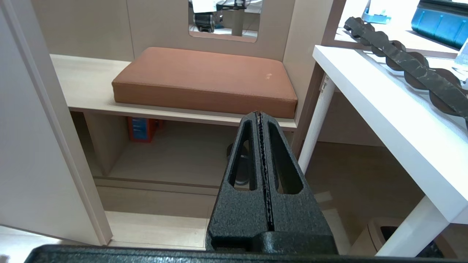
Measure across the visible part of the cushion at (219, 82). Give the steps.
Real size ≈ 66.4 cm
Opposite edges: (120, 73), (293, 89)
Apparent size = √((293 - 120)² + (89 - 73)²) = 174 px
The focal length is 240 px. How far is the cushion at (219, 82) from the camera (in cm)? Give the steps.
Depth = focal length × real size / apparent size = 240 × 66.4 / 174 = 91.6 cm
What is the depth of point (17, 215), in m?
0.81
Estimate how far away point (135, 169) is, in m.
1.09
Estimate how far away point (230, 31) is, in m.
1.14
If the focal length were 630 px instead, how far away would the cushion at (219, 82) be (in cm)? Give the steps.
Depth = focal length × real size / apparent size = 630 × 66.4 / 174 = 240.4 cm
